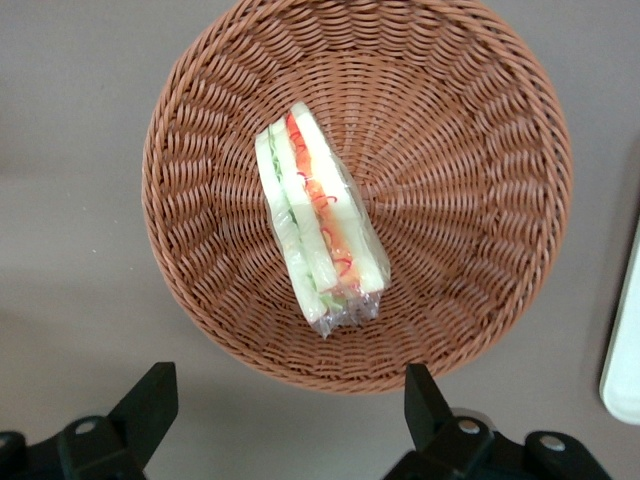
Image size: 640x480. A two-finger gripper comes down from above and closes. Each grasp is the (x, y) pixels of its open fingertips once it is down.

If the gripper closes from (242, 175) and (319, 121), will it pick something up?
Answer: No

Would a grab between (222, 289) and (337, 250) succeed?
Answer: No

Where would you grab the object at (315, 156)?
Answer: [[269, 263], [390, 226]]

